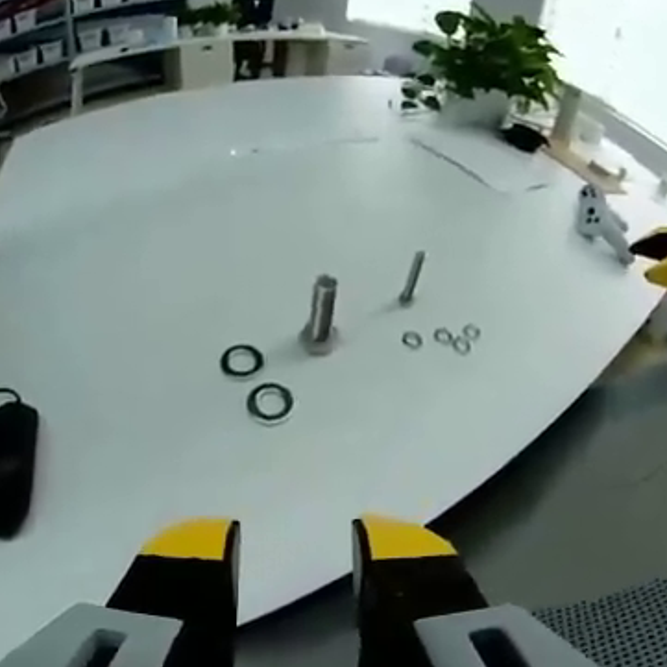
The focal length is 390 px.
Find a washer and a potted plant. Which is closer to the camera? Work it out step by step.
Washer: at (268, 416), depth ≈ 28.9 cm
Potted plant: at (485, 63), depth ≈ 68.0 cm
Compare the depths: 28.9 < 68.0
Closer to the camera: washer
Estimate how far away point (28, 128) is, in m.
3.033
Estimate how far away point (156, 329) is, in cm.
33.9
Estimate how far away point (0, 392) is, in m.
0.286
